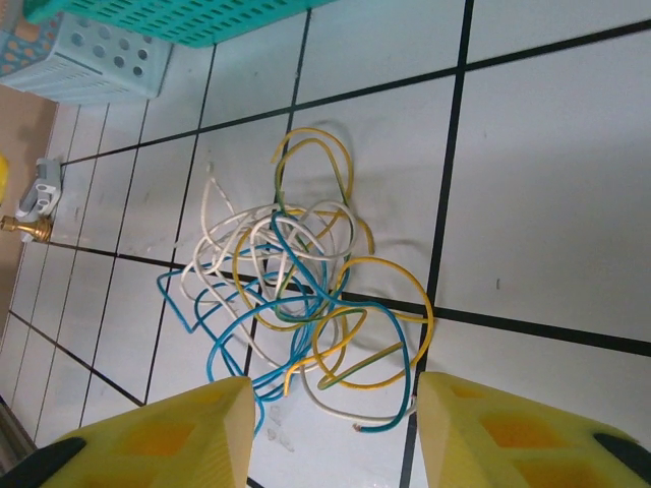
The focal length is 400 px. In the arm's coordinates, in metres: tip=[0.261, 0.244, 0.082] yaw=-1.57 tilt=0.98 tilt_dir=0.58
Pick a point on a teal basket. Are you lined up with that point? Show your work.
Teal basket: pixel (190, 22)
Where the gripper would land, going straight down: (457, 386)
Gap right in the image ≈ -0.130 m
Gap up in the image ≈ 0.221 m
Image right, in the arm's axes = (cos(yaw), sin(yaw)) = (cos(-1.57), sin(-1.57)) = (0.001, -1.000)
Image up, in the arm's axes = (-sin(yaw), cos(yaw)) = (1.000, 0.001)
Move = gap right * image right + gap up * image up = -0.130 * (0.001, -1.000) + 0.221 * (1.000, 0.001) = (0.221, 0.130) m
Target = tip + move = (0.261, 0.244) + (0.221, 0.130) = (0.482, 0.374) m
Length of the move = sqrt(0.221^2 + 0.130^2) = 0.256 m
Lined up (within 0.02 m)? 0.256 >= 0.02, so no
